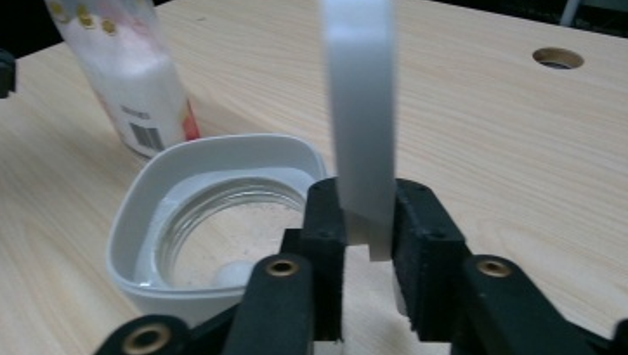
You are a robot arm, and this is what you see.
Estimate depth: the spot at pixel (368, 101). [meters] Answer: 0.070 metres
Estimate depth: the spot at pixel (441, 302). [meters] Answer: 0.076 metres
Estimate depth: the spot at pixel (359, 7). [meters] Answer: 0.068 metres
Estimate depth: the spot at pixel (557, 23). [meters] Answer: 1.623 metres
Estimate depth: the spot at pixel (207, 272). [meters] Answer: 0.237 metres
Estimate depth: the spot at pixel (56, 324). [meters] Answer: 0.222 metres
